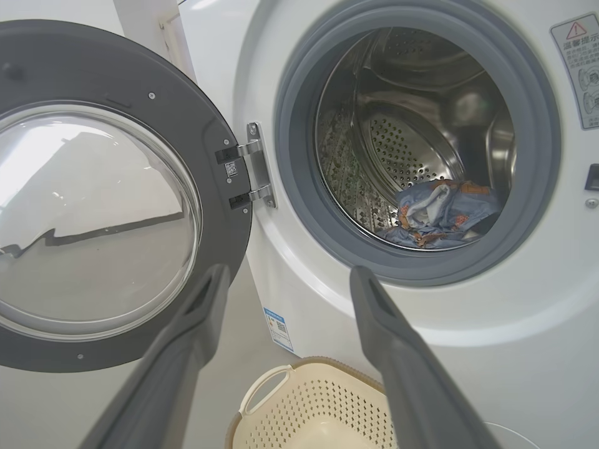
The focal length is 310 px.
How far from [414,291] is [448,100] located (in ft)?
1.264

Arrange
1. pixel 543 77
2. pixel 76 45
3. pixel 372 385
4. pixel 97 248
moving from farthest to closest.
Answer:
pixel 372 385
pixel 97 248
pixel 76 45
pixel 543 77

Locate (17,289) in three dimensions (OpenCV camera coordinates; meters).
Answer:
(-0.344, 0.079, 0.340)

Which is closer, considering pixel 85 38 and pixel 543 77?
pixel 543 77

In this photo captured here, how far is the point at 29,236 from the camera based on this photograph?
1.080ft

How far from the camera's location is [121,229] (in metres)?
0.382

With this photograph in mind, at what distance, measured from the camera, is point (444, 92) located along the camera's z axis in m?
0.583

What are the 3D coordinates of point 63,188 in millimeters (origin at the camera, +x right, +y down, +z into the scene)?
(-276, -43, 335)

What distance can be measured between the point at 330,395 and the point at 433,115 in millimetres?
562

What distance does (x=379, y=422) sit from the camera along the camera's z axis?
19.12 inches

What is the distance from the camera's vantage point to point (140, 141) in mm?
367

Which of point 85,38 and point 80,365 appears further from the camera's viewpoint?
point 80,365

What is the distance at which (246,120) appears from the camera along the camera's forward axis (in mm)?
473

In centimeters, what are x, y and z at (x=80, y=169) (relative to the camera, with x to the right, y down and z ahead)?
(-25.9, -6.5, 34.0)

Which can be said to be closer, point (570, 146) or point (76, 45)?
point (570, 146)

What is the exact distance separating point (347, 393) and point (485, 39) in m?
0.512

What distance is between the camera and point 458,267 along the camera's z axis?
0.363 m

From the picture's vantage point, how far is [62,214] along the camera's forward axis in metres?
0.340

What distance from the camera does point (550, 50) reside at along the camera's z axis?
0.763ft

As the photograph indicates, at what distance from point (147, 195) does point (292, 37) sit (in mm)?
268

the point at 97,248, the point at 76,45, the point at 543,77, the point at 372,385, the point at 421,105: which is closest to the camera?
the point at 543,77

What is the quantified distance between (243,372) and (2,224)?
1.804 ft

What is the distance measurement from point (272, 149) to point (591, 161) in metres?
0.360
